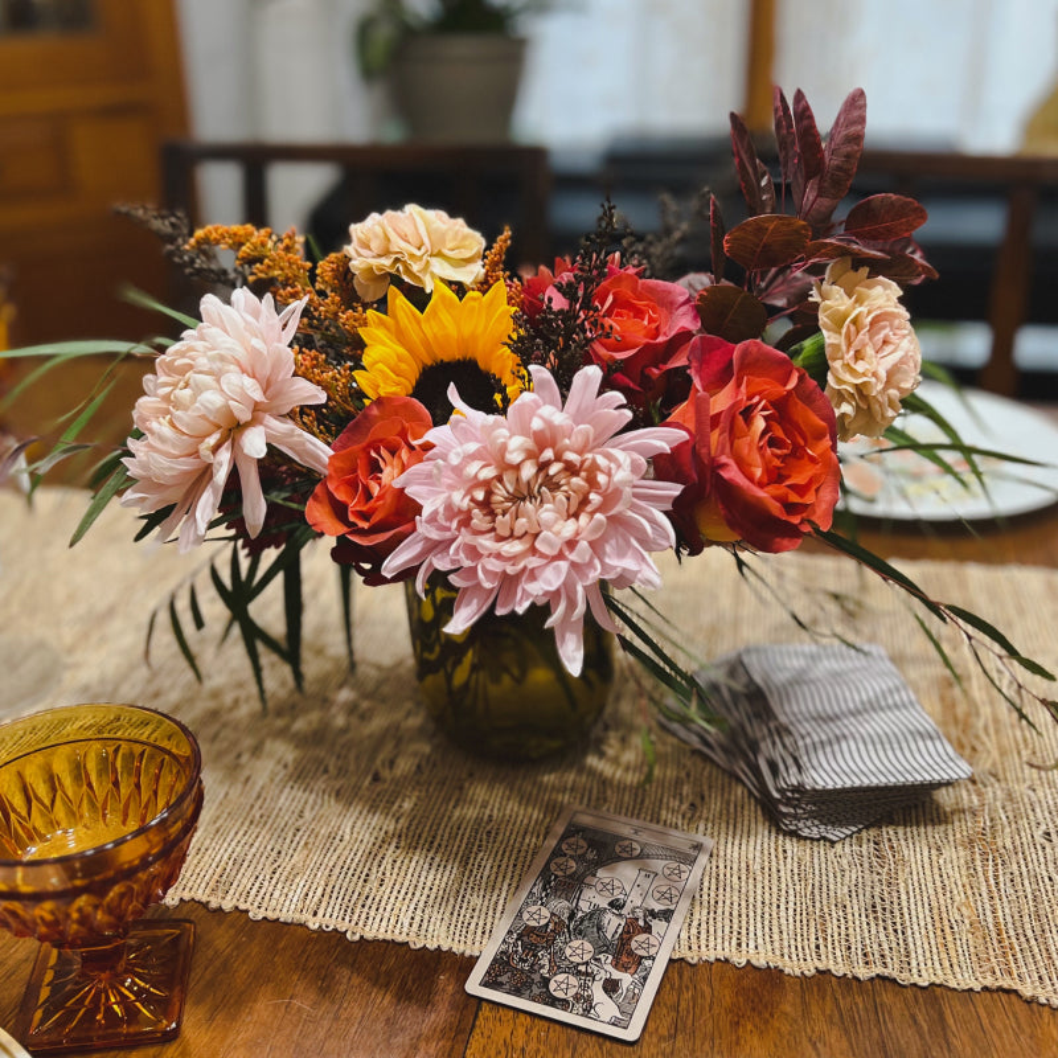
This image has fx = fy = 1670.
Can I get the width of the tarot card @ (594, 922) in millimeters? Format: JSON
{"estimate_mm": 65}
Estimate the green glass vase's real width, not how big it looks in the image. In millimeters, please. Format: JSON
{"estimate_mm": 87}
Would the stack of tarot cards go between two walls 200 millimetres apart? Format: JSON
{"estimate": true}
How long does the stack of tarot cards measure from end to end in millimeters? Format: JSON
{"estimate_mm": 135}
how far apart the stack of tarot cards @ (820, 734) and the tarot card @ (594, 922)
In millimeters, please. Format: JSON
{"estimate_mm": 142}
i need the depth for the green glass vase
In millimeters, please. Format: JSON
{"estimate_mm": 717}
